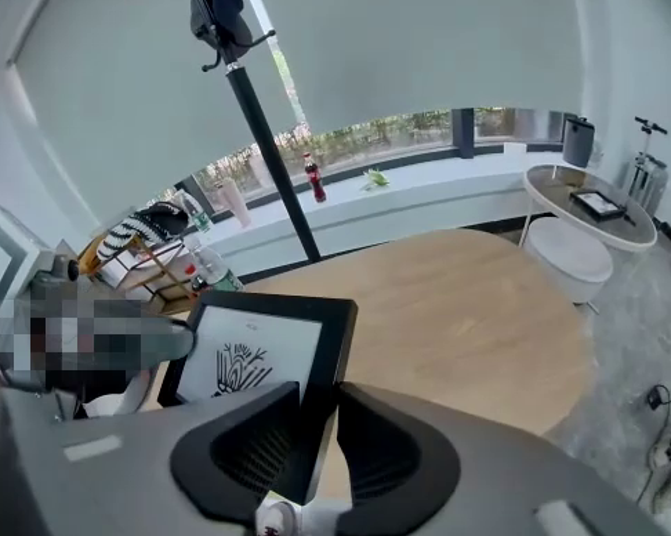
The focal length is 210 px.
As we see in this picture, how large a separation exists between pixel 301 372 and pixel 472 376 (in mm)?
302

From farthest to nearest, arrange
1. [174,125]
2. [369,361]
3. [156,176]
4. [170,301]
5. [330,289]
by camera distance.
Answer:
[170,301] > [156,176] > [174,125] > [330,289] > [369,361]

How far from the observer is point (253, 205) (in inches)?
50.04

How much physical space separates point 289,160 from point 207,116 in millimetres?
523

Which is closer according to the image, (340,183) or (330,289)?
(330,289)

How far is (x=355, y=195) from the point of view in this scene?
99.2 cm

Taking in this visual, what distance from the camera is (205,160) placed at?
3.180 feet

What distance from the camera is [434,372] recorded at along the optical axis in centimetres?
29.6

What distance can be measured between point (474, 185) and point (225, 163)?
1423mm

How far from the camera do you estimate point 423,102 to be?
2.745ft

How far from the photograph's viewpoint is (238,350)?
130 mm

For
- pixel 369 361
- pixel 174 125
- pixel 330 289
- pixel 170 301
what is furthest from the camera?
pixel 170 301

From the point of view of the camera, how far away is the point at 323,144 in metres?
1.149

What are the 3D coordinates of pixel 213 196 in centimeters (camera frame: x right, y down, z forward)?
(-85.2, -51.8, 131.5)

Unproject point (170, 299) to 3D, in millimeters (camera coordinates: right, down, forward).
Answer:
(-1322, 228, 1384)

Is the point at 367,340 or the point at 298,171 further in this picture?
the point at 298,171

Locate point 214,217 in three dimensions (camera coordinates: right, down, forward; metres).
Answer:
(-0.829, -0.363, 1.308)

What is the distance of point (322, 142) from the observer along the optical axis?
114.4 cm

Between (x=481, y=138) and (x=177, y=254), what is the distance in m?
1.957

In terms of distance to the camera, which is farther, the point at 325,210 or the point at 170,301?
the point at 170,301

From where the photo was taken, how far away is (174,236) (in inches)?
36.25

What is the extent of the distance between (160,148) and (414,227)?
1474 millimetres

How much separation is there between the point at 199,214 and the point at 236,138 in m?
0.465
